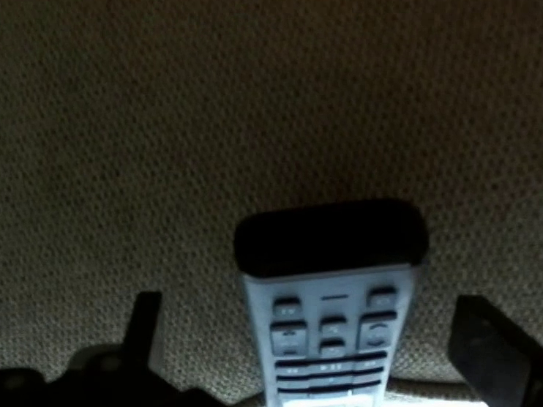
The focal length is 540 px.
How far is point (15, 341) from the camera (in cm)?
22.3
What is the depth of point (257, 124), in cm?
18.6
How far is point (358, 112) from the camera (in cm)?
17.8
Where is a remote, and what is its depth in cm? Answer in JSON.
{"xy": [328, 258], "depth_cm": 14.1}
